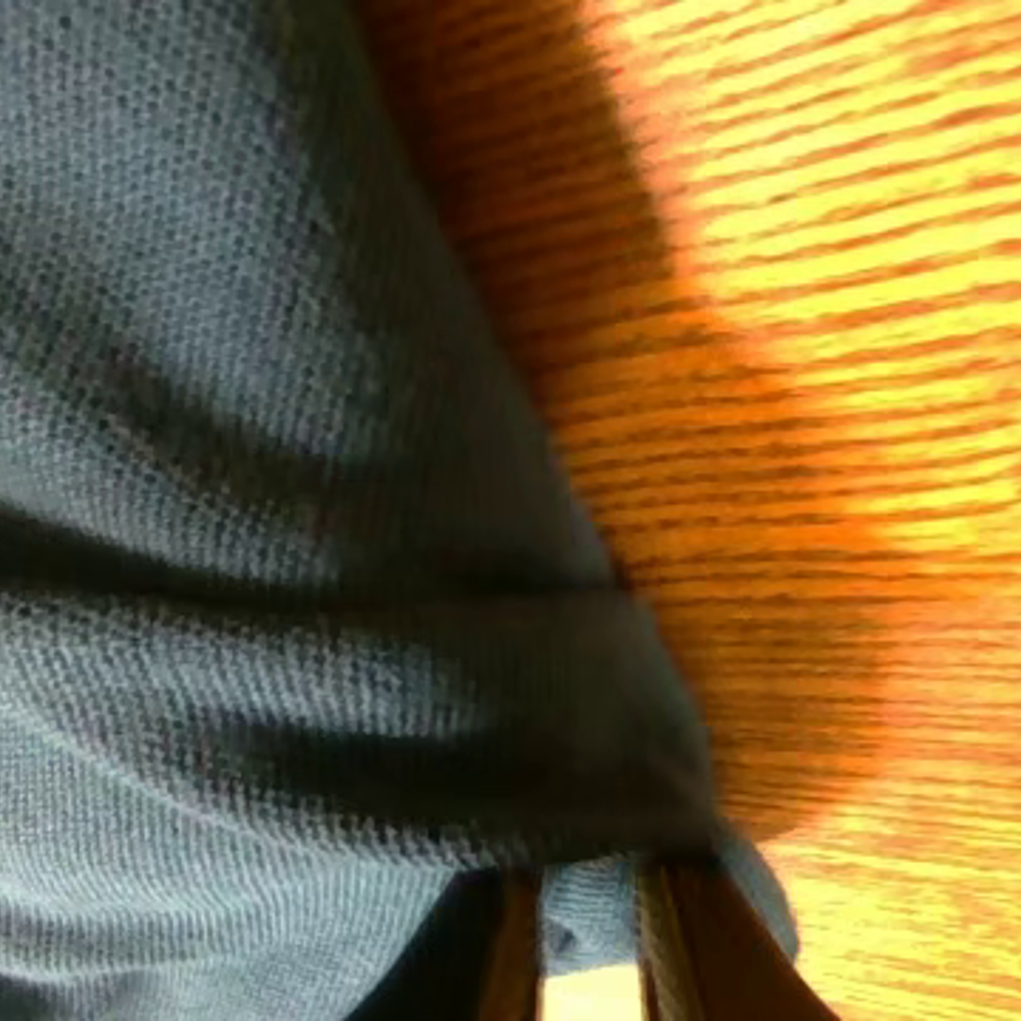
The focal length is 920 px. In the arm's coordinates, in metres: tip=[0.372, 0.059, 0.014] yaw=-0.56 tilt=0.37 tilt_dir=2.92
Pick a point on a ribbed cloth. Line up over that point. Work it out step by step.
Ribbed cloth: pixel (191, 665)
Going straight down, the gripper lands at: (604, 845)
Gap right in the picture ~ -0.036 m
Gap up in the picture ~ 0.023 m
Picture right, in the arm's axes = (cos(yaw), sin(yaw)) = (cos(-0.56), sin(-0.56)) = (0.847, -0.531)
Picture up, in the arm's axes = (-sin(yaw), cos(yaw)) = (0.531, 0.847)
Move = gap right * picture right + gap up * picture up = -0.036 * (0.847, -0.531) + 0.023 * (0.531, 0.847) = (-0.018, 0.039) m
Goal = tip + move = (0.372, 0.059) + (-0.018, 0.039) = (0.354, 0.098) m
Length of the move = sqrt((-0.018)**2 + 0.039**2) = 0.043 m
Already lined up (within 0.02 m)? 0.043 >= 0.02, so no
